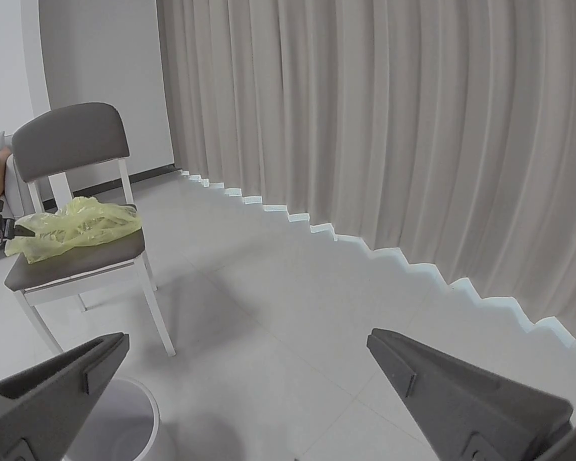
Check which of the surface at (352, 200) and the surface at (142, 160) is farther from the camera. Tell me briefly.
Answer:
The surface at (142, 160) is the farther one.
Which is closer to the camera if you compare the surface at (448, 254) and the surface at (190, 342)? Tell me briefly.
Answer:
Should be the surface at (190, 342).
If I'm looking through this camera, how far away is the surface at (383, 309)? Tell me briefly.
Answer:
That's 99.8 centimetres.
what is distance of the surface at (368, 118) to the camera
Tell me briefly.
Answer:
Its depth is about 111.9 centimetres.
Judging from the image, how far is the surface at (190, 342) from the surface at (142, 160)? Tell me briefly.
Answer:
~214.4 centimetres
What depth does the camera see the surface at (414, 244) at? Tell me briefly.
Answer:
The camera is 114.8 centimetres from the surface at (414, 244).
